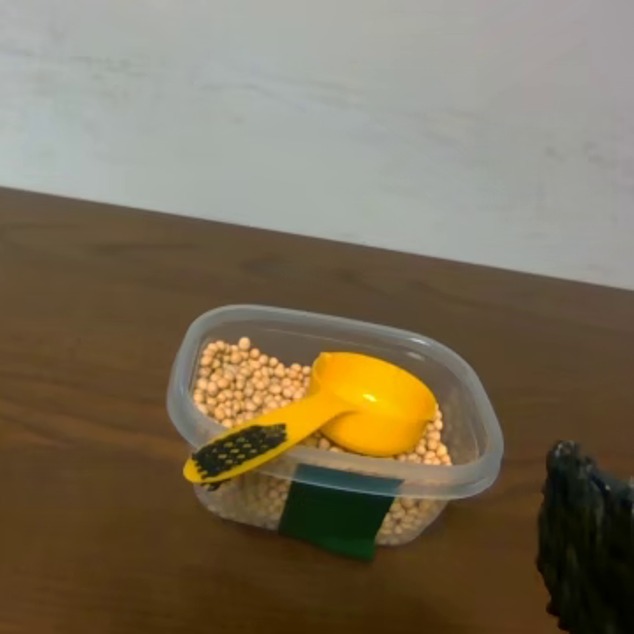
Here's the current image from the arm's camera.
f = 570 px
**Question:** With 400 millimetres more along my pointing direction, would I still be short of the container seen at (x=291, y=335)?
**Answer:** No.

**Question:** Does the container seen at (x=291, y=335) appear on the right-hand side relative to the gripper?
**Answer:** Yes.

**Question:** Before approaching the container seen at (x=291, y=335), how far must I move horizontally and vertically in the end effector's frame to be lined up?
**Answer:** 0.026 metres right and 0.079 metres down.

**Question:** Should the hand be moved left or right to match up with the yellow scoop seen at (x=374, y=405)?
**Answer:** Right.

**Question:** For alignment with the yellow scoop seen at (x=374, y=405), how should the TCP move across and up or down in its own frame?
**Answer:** 0.064 metres right and 0.090 metres down.

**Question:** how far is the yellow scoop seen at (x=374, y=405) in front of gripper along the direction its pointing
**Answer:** Around 0.170 metres.

